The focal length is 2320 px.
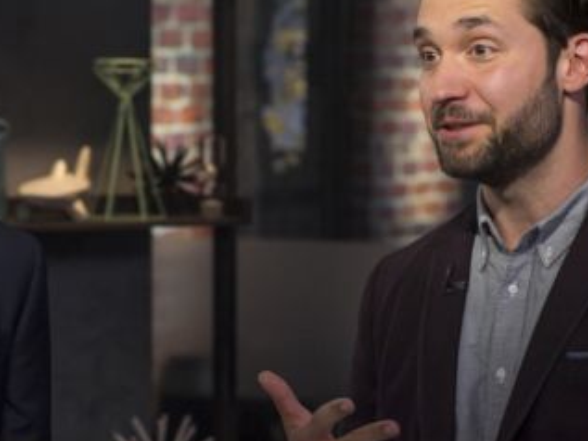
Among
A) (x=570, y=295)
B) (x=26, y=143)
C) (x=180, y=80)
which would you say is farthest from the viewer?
(x=180, y=80)

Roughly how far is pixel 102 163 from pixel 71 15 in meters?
0.29

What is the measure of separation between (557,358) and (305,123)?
156 inches

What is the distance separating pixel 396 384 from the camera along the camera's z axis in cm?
254

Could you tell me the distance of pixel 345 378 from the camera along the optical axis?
531 cm

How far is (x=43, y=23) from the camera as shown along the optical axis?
437 cm

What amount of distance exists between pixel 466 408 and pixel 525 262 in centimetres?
17

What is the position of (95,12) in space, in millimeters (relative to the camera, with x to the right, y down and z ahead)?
(-378, -398, 4431)

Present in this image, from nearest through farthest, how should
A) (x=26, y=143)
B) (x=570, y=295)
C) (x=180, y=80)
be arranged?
(x=570, y=295), (x=26, y=143), (x=180, y=80)

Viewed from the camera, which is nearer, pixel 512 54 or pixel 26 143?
pixel 512 54

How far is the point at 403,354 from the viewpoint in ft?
8.36

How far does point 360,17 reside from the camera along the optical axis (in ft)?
21.0

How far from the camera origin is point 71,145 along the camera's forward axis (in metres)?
4.40

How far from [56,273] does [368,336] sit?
6.27 ft

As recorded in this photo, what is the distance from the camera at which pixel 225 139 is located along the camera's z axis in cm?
446

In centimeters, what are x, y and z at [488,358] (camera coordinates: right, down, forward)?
(21, 15, 247)

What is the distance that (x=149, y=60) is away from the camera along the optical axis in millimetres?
4414

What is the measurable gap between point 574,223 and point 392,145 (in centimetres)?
403

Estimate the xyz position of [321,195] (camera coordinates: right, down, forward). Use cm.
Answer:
(8, -7, 636)

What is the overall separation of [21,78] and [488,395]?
81.9 inches

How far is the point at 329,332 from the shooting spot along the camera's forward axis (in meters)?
5.37

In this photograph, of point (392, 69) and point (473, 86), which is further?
point (392, 69)

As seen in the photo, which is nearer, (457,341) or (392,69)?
(457,341)
